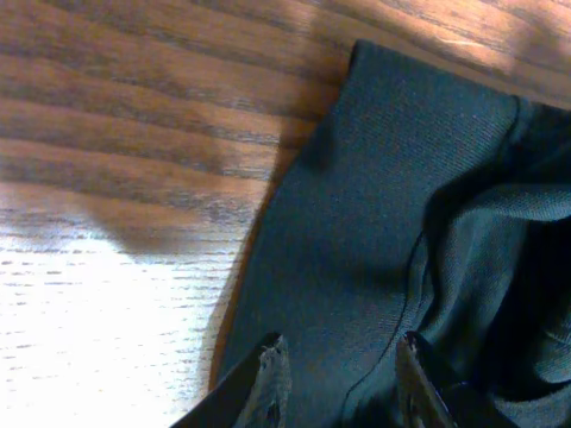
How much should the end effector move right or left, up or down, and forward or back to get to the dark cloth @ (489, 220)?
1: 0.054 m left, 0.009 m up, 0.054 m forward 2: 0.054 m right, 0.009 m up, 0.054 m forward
2
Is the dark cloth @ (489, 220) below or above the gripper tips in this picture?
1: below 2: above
2
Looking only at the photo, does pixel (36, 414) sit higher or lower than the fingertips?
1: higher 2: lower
2
